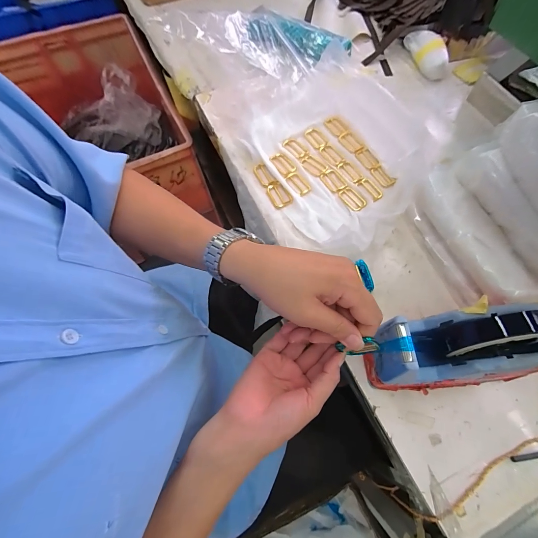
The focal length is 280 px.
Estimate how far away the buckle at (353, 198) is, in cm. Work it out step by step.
Edges: (338, 189), (360, 210)
Physical span ≈ 4.9 cm
Span in the image = √((360 − 338)² + (210 − 189)²) = 30 px
Depth = focal length × physical span ÷ span in the image = 280 × 4.9 ÷ 30 = 45.7 cm
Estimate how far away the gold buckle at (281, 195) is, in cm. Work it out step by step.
Edges: (269, 183), (286, 206)
Physical span ≈ 4.5 cm
Span in the image = √((286 − 269)² + (206 − 183)²) = 29 px
Depth = focal length × physical span ÷ span in the image = 280 × 4.5 ÷ 29 = 43.4 cm
